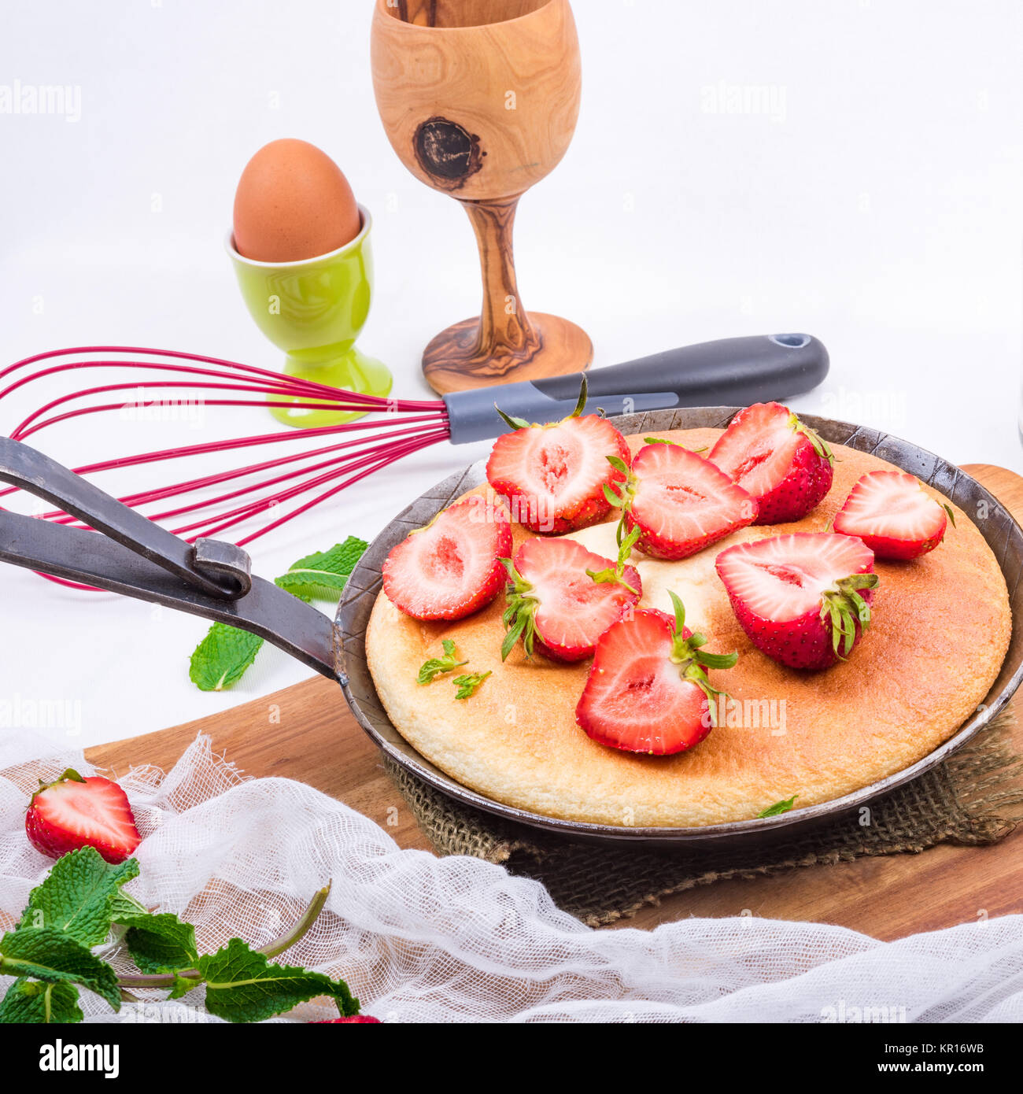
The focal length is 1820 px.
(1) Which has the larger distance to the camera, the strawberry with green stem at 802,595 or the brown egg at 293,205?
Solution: brown egg
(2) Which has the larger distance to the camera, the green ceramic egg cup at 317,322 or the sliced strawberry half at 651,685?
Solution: green ceramic egg cup
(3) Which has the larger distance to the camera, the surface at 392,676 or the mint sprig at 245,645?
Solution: mint sprig at 245,645
